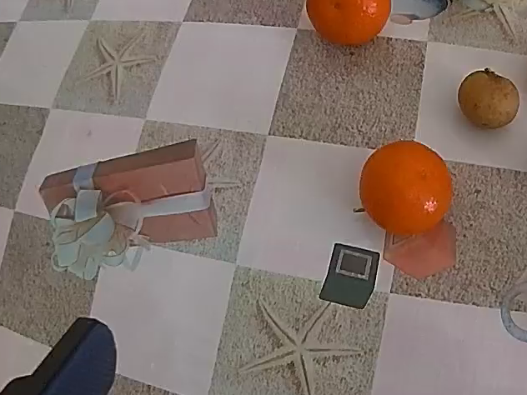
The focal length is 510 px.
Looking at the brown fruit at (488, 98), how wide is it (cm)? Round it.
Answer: 3 cm
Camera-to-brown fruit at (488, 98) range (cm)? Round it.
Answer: 21 cm
